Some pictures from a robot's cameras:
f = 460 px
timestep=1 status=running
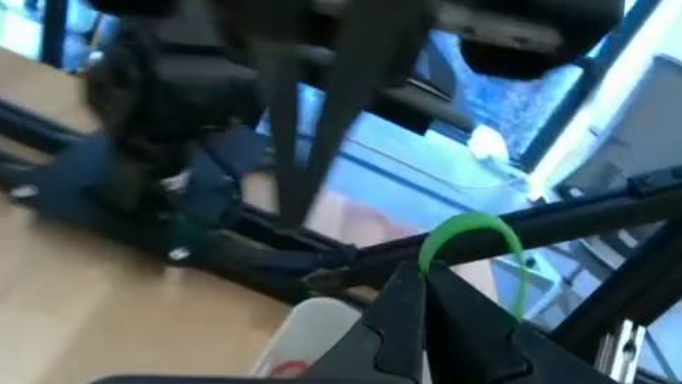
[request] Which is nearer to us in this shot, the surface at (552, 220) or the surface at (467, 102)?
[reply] surface at (552, 220)
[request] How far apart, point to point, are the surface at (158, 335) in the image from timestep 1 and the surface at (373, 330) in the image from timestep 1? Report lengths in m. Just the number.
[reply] 0.265
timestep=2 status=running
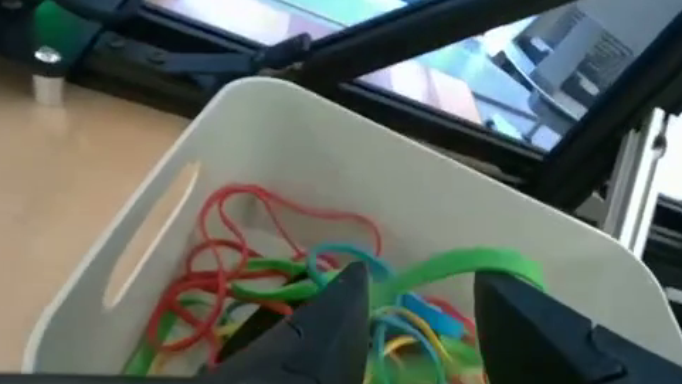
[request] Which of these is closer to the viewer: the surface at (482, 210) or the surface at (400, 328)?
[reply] surface at (400, 328)
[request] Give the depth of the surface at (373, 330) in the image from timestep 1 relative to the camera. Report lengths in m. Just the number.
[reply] 0.070
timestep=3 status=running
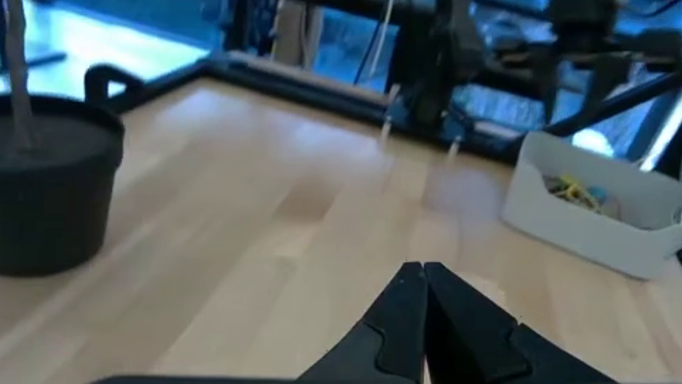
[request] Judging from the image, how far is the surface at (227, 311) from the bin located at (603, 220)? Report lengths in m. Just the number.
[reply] 0.389
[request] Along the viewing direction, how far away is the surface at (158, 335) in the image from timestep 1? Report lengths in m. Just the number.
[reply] 0.295
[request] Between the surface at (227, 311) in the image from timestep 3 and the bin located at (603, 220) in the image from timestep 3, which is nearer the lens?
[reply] surface at (227, 311) in the image from timestep 3
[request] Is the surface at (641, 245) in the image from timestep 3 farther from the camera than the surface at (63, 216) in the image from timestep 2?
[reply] Yes.
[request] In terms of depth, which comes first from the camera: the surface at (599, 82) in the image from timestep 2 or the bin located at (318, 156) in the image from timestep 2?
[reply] bin located at (318, 156) in the image from timestep 2
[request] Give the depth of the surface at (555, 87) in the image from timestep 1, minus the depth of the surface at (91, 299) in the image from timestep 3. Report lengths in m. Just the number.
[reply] 2.078
